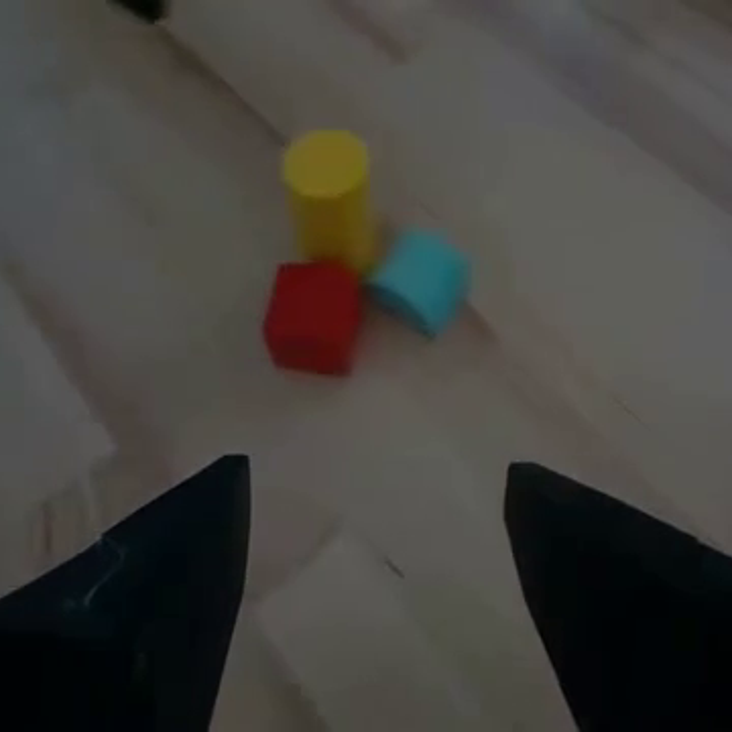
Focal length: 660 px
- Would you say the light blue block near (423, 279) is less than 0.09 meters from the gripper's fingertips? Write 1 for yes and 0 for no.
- 0
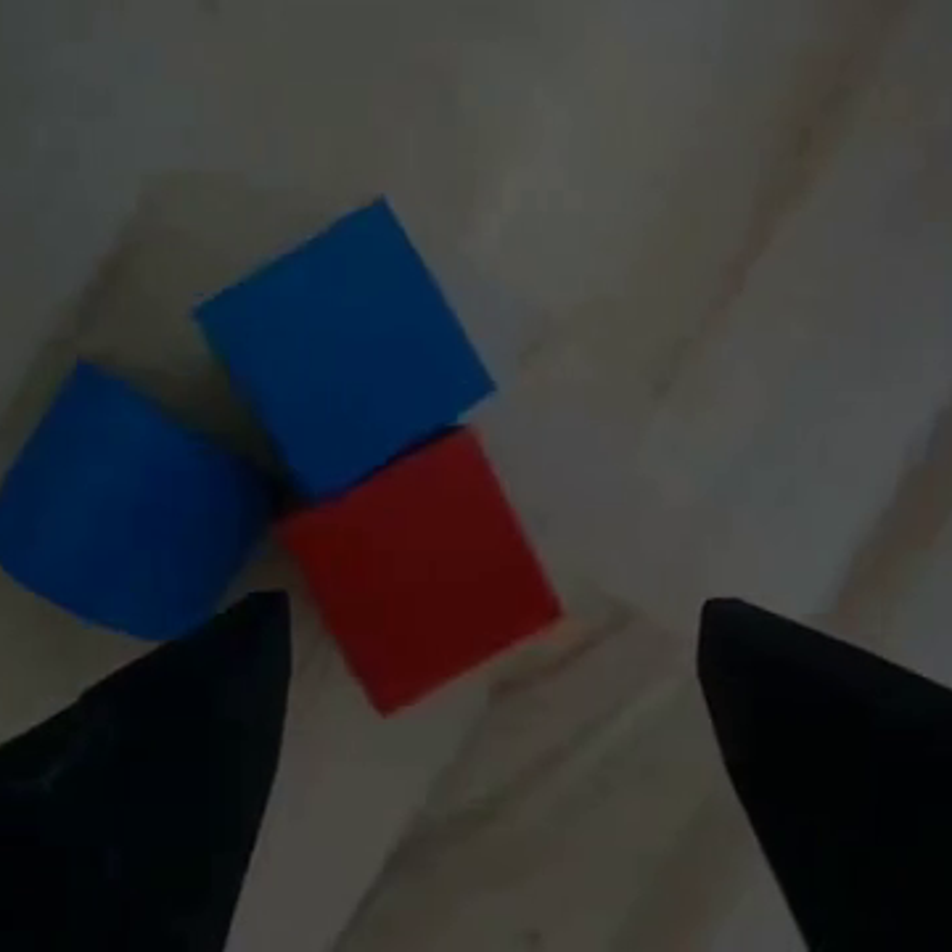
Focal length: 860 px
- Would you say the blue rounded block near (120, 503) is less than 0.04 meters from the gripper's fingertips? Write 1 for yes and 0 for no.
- 0
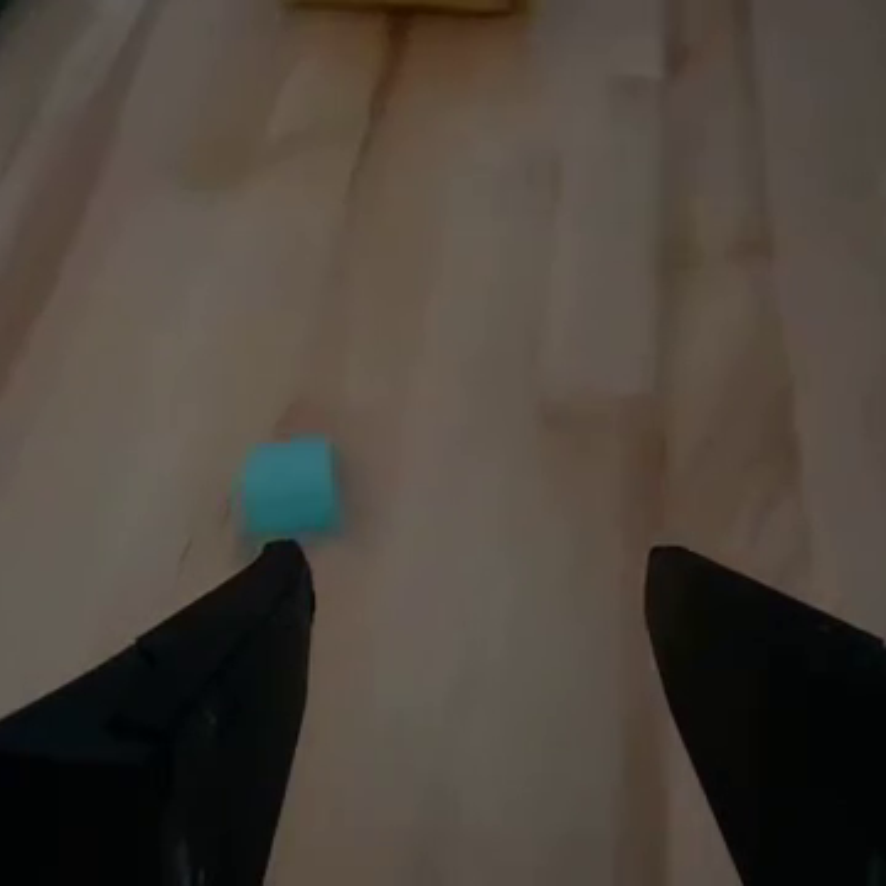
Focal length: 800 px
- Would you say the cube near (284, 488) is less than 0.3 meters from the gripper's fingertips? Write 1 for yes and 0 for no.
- 1
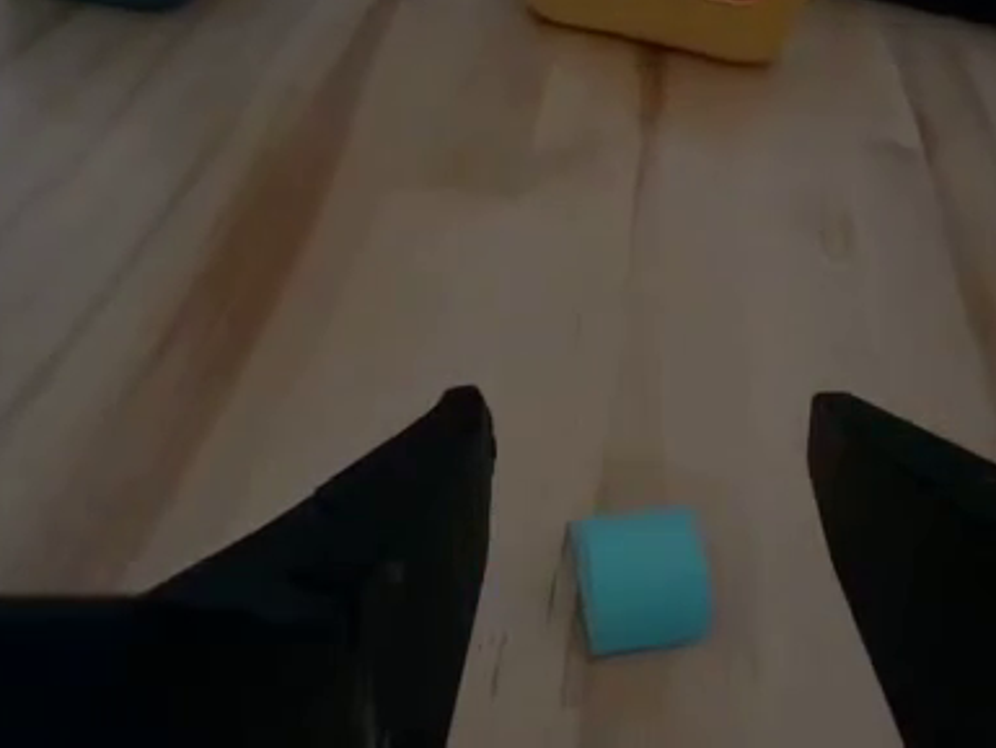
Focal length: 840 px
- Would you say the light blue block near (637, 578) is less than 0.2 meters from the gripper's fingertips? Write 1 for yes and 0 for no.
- 1
